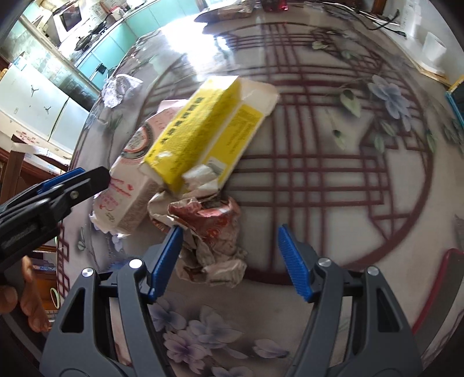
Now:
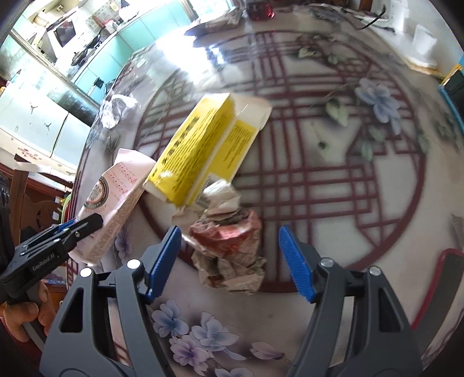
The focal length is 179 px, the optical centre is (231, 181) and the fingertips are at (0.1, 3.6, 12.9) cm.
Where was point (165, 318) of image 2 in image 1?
[160, 311]
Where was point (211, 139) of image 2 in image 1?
[216, 119]
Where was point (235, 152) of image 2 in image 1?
[239, 137]
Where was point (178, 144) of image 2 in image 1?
[180, 124]
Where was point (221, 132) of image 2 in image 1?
[227, 114]
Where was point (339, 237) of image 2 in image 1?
[352, 228]
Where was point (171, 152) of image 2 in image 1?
[171, 132]
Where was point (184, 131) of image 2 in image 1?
[186, 111]
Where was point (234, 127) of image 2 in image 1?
[239, 111]
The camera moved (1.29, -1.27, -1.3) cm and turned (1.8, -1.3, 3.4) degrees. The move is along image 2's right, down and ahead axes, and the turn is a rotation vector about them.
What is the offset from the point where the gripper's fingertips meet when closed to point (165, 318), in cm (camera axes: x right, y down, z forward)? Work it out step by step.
Same point in image 1: (160, 311)
Lens distortion: too large to triangulate
Depth ~ 15.4 cm
Right of the camera ~ -7.7 cm
Down from the camera ~ 16.1 cm
From the fingertips = (right, down, depth) - fingertips = (-7.7, 16.1, 15.4) - (0.1, 3.6, 12.9) = (-7.8, 12.5, 2.5) cm
Between the fingers? no
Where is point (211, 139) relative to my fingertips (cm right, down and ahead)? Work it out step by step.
Same point in image 1: (216, 119)
Lens distortion: too large to triangulate
Depth ~ 16.0 cm
Right of the camera = (x - centre x) * depth / focal length = (211 - 231) * 16.0 / 179 = -1.8 cm
Down from the camera = (y - centre y) * depth / focal length = (139 - 181) * 16.0 / 179 = -3.8 cm
From the fingertips = (right, down, depth) - fingertips = (-1.8, -3.8, 16.0) - (0.1, 3.6, 12.9) = (-1.9, -7.4, 3.1) cm
Between the fingers? no
